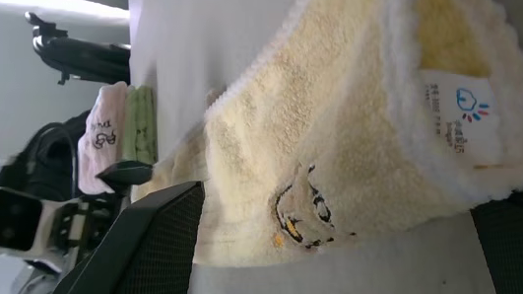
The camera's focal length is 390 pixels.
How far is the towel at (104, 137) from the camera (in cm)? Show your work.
Real size ≈ 5.3 cm
Endpoints: (83, 135), (121, 139)
Size in pixels = √((121 - 83)² + (139 - 135)²) = 38 px
Distance from the camera = focal length × real size / size in pixels = 390 × 5.3 / 38 = 54.4 cm
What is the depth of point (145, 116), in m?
0.578
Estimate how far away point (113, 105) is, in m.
0.544
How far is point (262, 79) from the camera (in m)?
0.176
